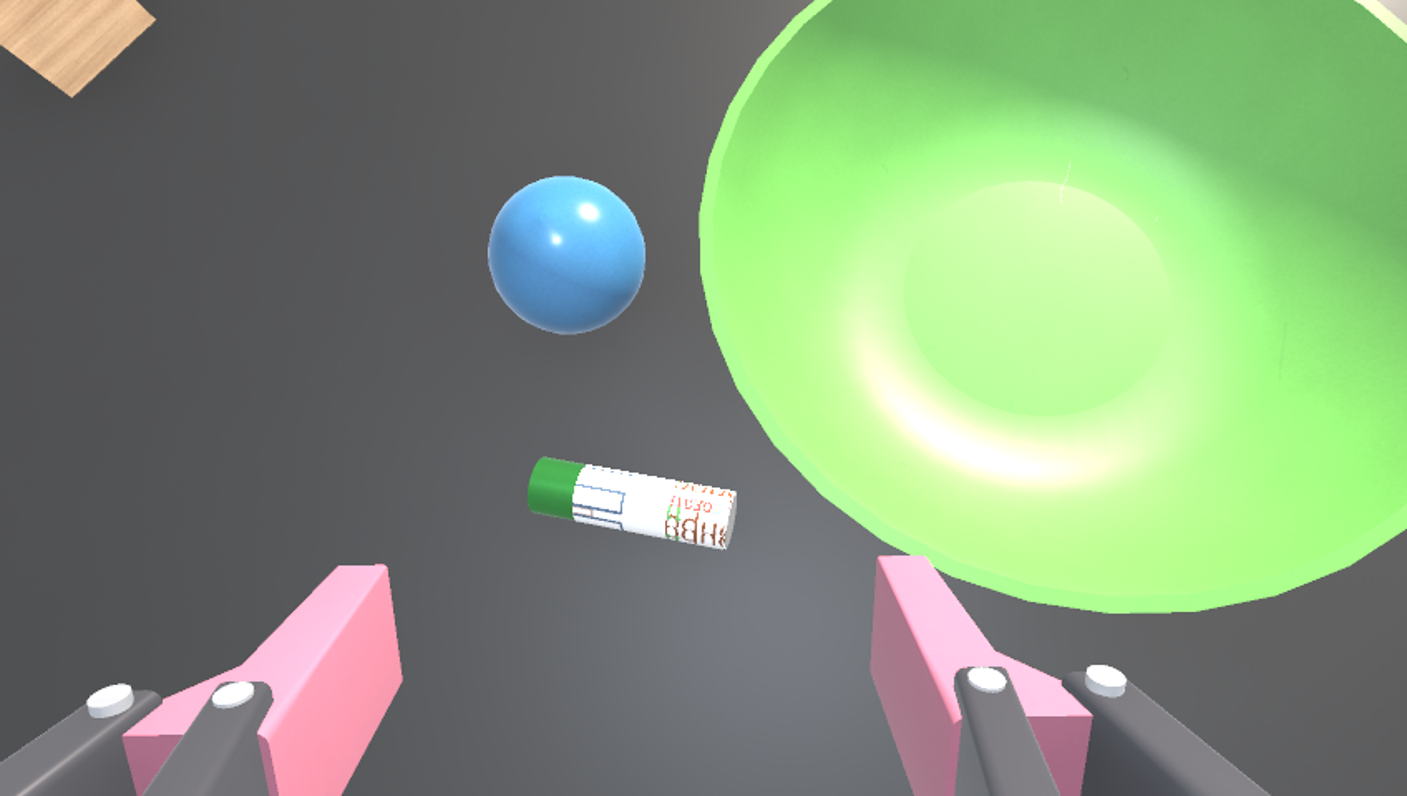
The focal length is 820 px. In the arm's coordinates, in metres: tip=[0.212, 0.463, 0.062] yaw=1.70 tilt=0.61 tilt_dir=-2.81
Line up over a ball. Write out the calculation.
Ball: at (566, 254)
Where the gripper would land if it went straight down: (686, 629)
Gap right in the picture ≈ -0.021 m
Gap up in the picture ≈ 0.084 m
Picture right, in the arm's axes = (cos(yaw), sin(yaw)) = (cos(1.70), sin(1.70)) = (-0.129, 0.992)
Picture up, in the arm's axes = (-sin(yaw), cos(yaw)) = (-0.992, -0.129)
Move = gap right · picture right + gap up · picture up = -0.021 · (-0.129, 0.992) + 0.084 · (-0.992, -0.129) = (-0.081, -0.032) m
Goal = tip + move = (0.212, 0.463) + (-0.081, -0.032) = (0.131, 0.431) m
Distance to move = √((-0.081)² + (-0.032)²) = 0.087 m
Already lined up (within 0.02 m)? 0.087 ≥ 0.02, so no
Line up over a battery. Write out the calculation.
Battery: at (632, 503)
Where the gripper would land if it went straight down: (686, 629)
Gap right in the picture ≈ -0.010 m
Gap up in the picture ≈ 0.030 m
Picture right, in the arm's axes = (cos(yaw), sin(yaw)) = (cos(1.70), sin(1.70)) = (-0.129, 0.992)
Picture up, in the arm's axes = (-sin(yaw), cos(yaw)) = (-0.992, -0.129)
Move = gap right · picture right + gap up · picture up = -0.010 · (-0.129, 0.992) + 0.030 · (-0.992, -0.129) = (-0.028, -0.014) m
Goal = tip + move = (0.212, 0.463) + (-0.028, -0.014) = (0.184, 0.449) m
Distance to move = √((-0.028)² + (-0.014)²) = 0.031 m
Already lined up (within 0.02 m)? 0.031 ≥ 0.02, so no
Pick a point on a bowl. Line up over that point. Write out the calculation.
Bowl: at (1079, 286)
Where the gripper would land if it went straight down: (686, 629)
Gap right in the picture ≈ 0.103 m
Gap up in the picture ≈ 0.081 m
Picture right, in the arm's axes = (cos(yaw), sin(yaw)) = (cos(1.70), sin(1.70)) = (-0.129, 0.992)
Picture up, in the arm's axes = (-sin(yaw), cos(yaw)) = (-0.992, -0.129)
Move = gap right · picture right + gap up · picture up = 0.103 · (-0.129, 0.992) + 0.081 · (-0.992, -0.129) = (-0.094, 0.092) m
Goal = tip + move = (0.212, 0.463) + (-0.094, 0.092) = (0.118, 0.555) m
Distance to move = √((-0.094)² + 0.092²) = 0.132 m
Already lined up (within 0.02 m)? 0.132 ≥ 0.02, so no
